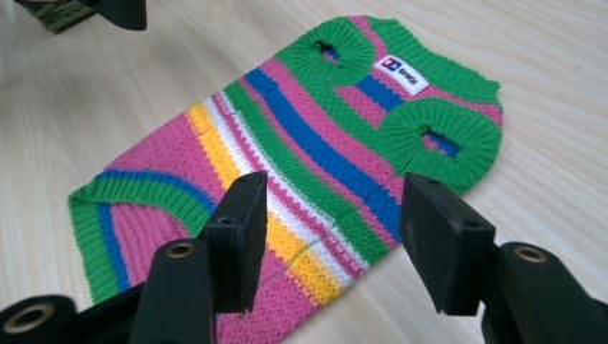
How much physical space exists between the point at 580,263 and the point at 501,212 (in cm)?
3.8

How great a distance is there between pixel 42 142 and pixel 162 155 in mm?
123

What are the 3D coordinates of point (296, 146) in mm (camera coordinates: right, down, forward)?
(-5, -16, 198)

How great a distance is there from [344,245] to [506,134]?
0.117 meters

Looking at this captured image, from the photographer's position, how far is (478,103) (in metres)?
0.191

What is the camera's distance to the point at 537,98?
19.0 centimetres

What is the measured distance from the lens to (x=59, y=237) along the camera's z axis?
20.6 centimetres

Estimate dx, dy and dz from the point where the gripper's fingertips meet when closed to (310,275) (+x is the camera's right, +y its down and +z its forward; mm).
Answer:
(-5, 47, 49)

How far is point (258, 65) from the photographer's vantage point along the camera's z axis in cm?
24.6

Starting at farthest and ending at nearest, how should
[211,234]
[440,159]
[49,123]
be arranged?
[49,123] > [440,159] > [211,234]

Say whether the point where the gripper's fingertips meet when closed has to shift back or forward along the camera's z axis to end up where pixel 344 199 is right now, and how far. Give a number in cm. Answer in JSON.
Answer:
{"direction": "forward", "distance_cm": 6.4}

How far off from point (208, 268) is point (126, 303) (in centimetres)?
1.9

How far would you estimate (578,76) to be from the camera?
19.2 centimetres

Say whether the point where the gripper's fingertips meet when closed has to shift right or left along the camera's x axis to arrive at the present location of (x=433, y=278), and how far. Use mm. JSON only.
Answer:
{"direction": "right", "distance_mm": 25}

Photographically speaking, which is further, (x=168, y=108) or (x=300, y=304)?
(x=168, y=108)

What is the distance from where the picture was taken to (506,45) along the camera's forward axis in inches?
8.36

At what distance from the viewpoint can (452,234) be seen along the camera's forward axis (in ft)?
0.237

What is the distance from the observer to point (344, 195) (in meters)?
0.177

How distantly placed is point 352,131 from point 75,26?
1.052 feet

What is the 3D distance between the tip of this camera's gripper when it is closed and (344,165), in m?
0.076

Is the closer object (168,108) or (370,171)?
(370,171)

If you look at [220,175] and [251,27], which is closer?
[220,175]

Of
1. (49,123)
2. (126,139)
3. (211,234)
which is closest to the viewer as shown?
(211,234)

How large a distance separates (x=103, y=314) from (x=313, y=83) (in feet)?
0.618

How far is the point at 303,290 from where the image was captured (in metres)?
0.159

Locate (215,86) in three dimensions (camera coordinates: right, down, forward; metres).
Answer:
(-0.069, -0.067, 0.244)

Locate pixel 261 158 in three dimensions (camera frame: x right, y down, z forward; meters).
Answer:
(-0.027, -0.009, 0.199)
